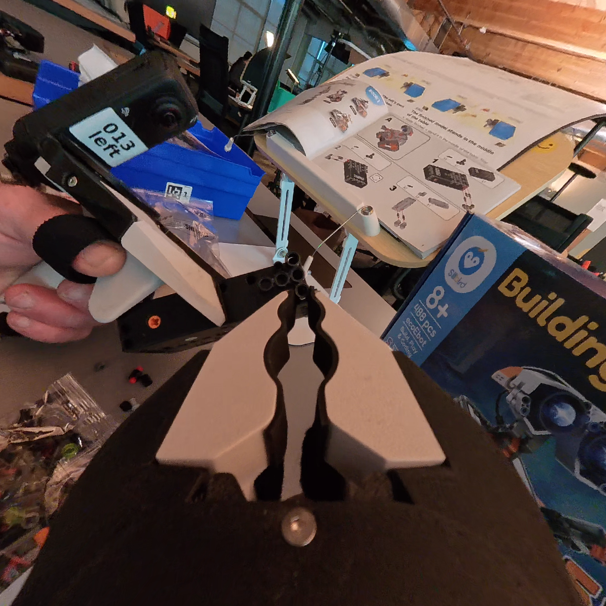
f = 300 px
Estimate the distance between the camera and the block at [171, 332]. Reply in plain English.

Close to 15.4 centimetres.

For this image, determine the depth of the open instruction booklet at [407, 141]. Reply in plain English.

Close to 35.1 centimetres.

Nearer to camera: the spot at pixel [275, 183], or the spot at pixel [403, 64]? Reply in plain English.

The spot at pixel [403, 64].

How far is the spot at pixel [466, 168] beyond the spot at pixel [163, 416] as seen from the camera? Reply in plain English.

Roughly 24.5 centimetres.

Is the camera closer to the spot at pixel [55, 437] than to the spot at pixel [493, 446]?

Nope.

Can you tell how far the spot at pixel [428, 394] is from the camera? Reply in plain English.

That's 7.8 centimetres.

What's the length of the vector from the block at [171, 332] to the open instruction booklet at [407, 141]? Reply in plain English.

I'd say 33.7 centimetres.

